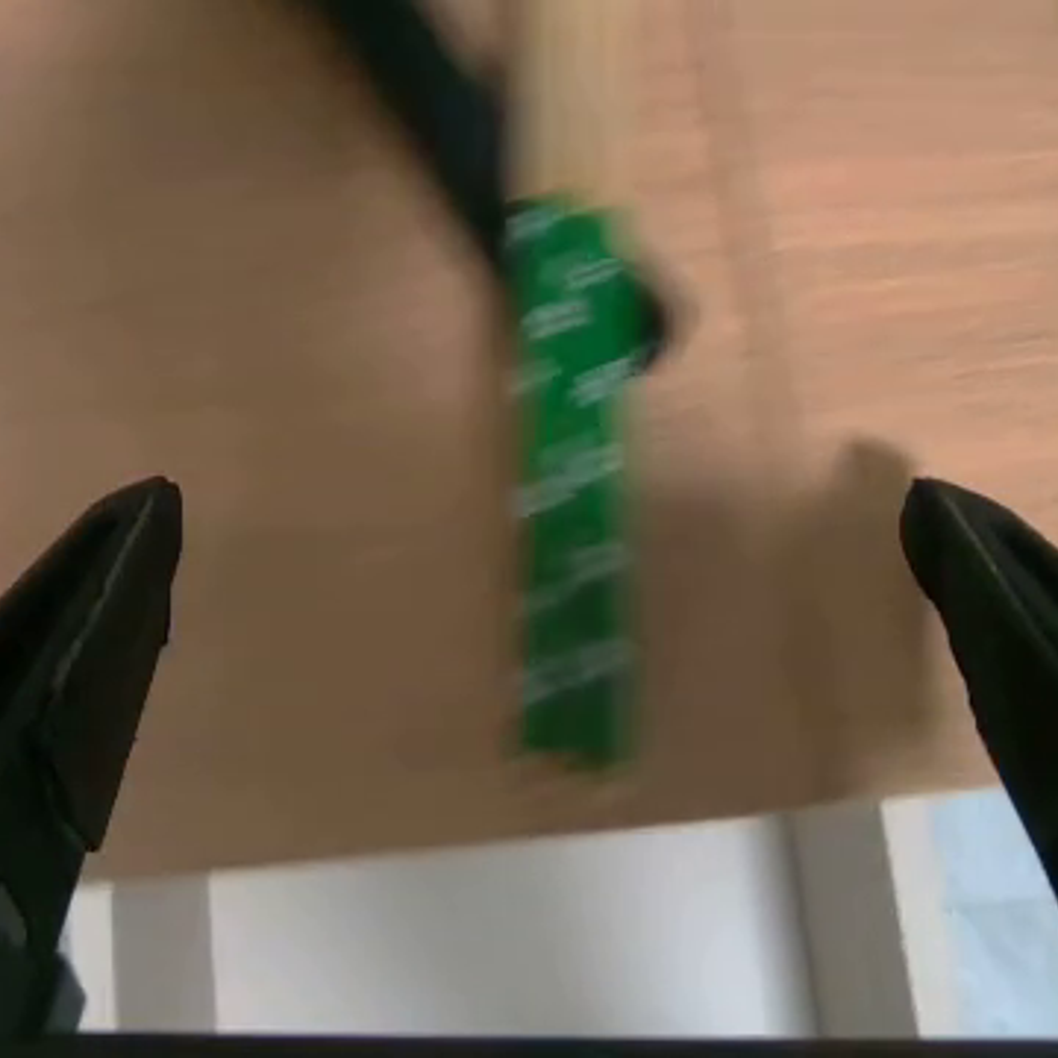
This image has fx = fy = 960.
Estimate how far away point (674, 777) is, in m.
0.125
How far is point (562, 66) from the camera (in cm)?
13.4
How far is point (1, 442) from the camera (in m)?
0.137
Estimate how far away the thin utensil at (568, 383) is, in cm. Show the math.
Real span ~ 1.5 cm
Opposite edges: (513, 385), (628, 381)
Span in the image = sqrt((628 - 513)**2 + (385 - 381)**2) = 115 px
Depth = focal length * real span / span in the image = 960 * 1.5 / 115 = 12.5 cm
